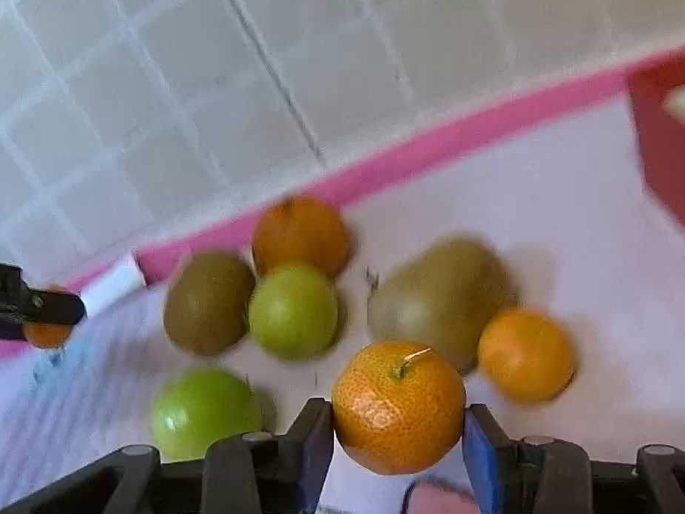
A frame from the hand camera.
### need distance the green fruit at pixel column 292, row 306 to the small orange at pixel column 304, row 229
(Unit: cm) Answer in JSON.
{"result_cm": 5.3}

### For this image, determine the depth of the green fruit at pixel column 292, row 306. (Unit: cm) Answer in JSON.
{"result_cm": 27.0}

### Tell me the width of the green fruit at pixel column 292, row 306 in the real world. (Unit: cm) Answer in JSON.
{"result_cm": 4.5}

